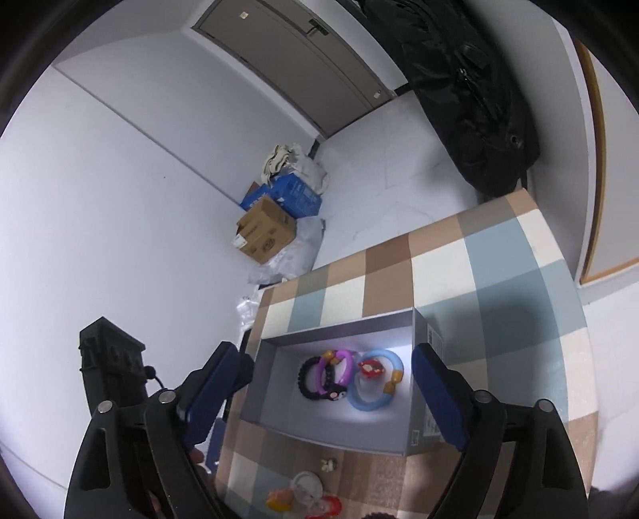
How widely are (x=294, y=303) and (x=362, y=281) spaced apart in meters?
0.122

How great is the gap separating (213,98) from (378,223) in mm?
1591

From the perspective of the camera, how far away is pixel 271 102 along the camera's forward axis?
188.4cm

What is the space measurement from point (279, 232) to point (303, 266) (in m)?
0.202

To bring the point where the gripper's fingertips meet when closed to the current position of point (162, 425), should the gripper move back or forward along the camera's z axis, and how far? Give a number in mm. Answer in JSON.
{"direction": "back", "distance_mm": 80}

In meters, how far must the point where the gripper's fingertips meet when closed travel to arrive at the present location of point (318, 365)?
0.132

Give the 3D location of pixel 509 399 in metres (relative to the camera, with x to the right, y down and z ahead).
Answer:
(0.129, 0.086, 0.122)

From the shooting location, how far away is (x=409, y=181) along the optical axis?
3.370 ft

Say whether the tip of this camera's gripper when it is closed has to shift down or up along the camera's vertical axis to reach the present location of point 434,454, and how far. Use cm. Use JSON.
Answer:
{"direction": "down", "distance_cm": 9.6}

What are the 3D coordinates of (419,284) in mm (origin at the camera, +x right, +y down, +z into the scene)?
(94, 7, 236)

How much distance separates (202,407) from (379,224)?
1.028m

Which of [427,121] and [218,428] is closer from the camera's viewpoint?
[218,428]

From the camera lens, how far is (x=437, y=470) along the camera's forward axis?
12.6 centimetres

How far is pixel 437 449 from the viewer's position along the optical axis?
136mm

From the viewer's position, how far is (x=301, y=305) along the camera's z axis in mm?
354

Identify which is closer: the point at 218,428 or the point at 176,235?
the point at 218,428

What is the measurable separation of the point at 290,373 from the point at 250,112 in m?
2.092

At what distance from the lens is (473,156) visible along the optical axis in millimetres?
311

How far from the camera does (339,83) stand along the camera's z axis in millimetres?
1747

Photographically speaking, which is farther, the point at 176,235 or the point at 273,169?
the point at 273,169

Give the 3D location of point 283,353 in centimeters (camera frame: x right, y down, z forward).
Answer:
(-5.0, 9.0, 27.7)

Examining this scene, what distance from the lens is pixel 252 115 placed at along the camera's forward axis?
1641mm

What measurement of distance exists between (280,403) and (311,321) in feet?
0.376

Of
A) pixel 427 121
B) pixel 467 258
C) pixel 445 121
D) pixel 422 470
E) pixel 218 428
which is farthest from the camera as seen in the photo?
pixel 427 121

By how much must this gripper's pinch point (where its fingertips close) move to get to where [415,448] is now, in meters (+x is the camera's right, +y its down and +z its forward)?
(0.050, 0.063, -0.019)

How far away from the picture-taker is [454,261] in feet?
0.713

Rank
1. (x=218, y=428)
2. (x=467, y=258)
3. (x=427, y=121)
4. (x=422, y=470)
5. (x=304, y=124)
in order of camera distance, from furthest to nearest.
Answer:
(x=304, y=124)
(x=427, y=121)
(x=218, y=428)
(x=467, y=258)
(x=422, y=470)
